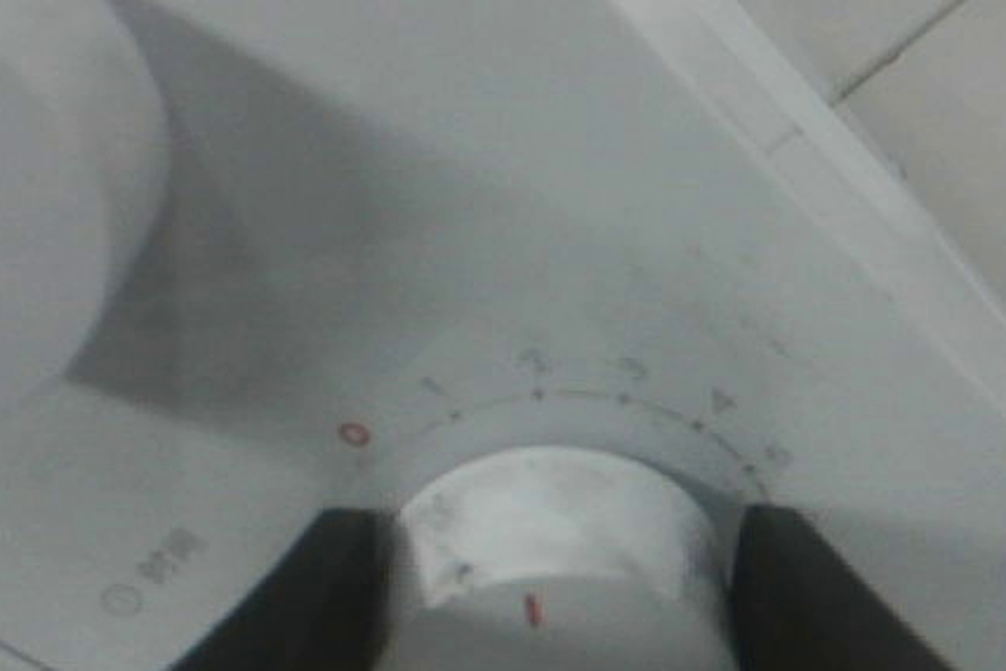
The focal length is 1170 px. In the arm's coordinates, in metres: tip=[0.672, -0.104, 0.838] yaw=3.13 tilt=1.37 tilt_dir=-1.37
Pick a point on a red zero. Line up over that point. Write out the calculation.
Red zero: at (352, 432)
Where the gripper would land: (550, 601)
Error right in the picture ~ 0.000 m
Error up in the picture ~ 0.006 m
Picture right, in the arm's axes = (cos(yaw), sin(yaw)) = (cos(3.13), sin(3.13)) = (-1.000, 0.012)
Picture up, in the arm's axes = (-sin(yaw), cos(yaw)) = (-0.012, -1.000)
Move = error right * picture right + error up * picture up = 0.000 * (-1.000, 0.012) + 0.006 * (-0.012, -1.000) = (0.000, -0.006) m
Goal = tip + move = (0.672, -0.104) + (0.000, -0.006) = (0.672, -0.110) m
Length of the move = sqrt(0.000**2 + (-0.006)**2) = 0.006 m
Lined up before moving (within 0.02 m)? 0.006 < 0.02, so yes
